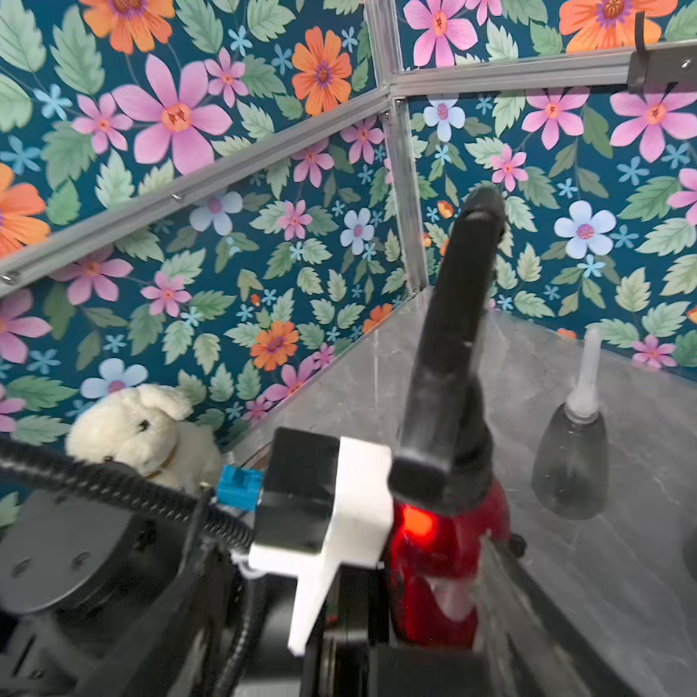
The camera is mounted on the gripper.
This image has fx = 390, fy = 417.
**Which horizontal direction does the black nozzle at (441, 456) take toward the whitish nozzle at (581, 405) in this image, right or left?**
Right

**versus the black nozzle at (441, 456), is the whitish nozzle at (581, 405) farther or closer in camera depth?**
Farther

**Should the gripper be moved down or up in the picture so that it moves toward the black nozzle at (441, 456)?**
Up

